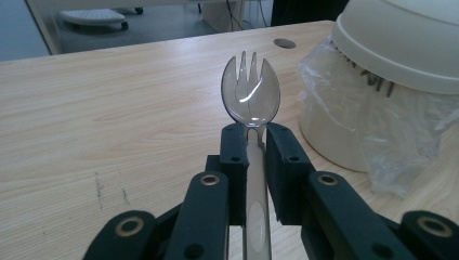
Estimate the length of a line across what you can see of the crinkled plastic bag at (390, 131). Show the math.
Real size ≈ 14.4 cm
Endpoints: (306, 91), (437, 153)
Size in the image = √((437 − 306)² + (153 − 91)²) = 145 px
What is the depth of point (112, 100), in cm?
31.5
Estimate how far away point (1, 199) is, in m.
0.21
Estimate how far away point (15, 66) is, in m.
0.34
